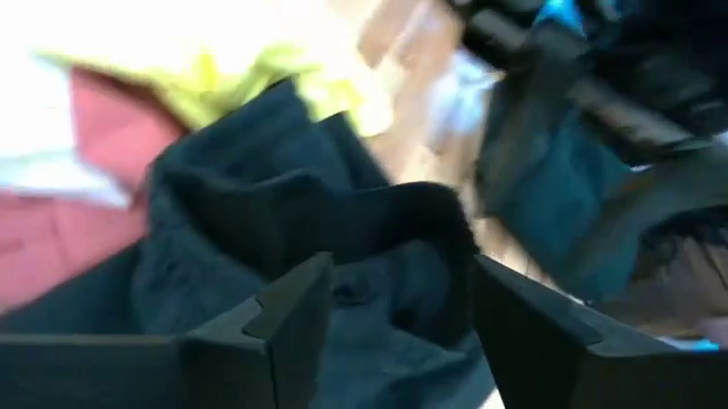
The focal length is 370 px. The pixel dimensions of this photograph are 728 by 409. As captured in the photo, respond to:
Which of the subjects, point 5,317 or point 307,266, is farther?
point 5,317

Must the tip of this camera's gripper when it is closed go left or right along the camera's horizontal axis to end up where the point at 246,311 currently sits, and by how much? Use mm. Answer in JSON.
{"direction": "left", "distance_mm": 33}

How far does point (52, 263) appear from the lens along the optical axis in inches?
6.99

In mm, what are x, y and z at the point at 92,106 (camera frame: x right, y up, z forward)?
(-145, 55, 193)

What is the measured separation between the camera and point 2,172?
0.173m

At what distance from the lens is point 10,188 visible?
177 mm

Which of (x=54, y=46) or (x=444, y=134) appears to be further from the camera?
(x=444, y=134)

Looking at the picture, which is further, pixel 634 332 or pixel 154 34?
pixel 154 34

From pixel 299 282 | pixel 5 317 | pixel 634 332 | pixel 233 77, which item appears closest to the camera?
pixel 634 332

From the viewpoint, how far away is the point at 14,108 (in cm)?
17.1

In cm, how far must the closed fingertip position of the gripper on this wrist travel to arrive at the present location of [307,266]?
3.0

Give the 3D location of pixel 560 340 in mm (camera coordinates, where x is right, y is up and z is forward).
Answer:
(32, -22, 61)

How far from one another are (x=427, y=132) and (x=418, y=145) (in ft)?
0.102

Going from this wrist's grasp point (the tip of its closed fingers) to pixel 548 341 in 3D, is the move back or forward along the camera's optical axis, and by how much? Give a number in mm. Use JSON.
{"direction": "back", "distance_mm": 45}

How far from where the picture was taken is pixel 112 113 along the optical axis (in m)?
0.199

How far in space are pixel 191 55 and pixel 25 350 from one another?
21.1cm

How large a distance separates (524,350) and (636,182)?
0.150 metres

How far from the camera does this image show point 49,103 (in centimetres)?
18.1

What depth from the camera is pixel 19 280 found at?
0.555ft

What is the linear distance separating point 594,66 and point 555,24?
2.7 cm

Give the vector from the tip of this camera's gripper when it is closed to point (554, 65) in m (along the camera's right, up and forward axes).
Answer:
(0.073, 0.083, 0.052)

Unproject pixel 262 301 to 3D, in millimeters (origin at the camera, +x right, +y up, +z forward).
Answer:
(-21, -18, 72)

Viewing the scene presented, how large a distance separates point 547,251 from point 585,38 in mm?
347

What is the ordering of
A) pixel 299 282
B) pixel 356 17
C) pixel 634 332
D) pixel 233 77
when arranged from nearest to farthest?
pixel 634 332 < pixel 299 282 < pixel 233 77 < pixel 356 17

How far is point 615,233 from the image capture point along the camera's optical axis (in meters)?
0.167

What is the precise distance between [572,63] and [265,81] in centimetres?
18.4

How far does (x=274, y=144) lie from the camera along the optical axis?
22.9 centimetres
